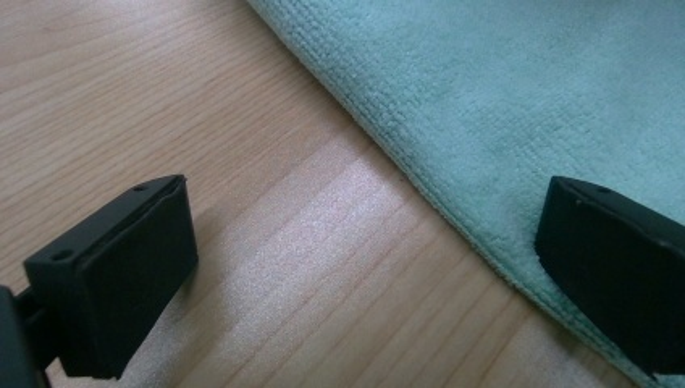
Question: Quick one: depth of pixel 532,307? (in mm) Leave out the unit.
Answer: 91

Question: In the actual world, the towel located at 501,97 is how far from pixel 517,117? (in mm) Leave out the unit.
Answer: 8

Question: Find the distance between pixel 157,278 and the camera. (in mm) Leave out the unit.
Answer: 70

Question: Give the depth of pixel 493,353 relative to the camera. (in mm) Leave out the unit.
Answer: 88

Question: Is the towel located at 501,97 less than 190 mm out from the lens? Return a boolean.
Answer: true

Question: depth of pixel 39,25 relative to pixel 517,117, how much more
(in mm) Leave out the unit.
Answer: 25

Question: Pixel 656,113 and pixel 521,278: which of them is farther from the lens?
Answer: pixel 656,113

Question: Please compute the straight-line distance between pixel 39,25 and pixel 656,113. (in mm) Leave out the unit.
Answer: 210

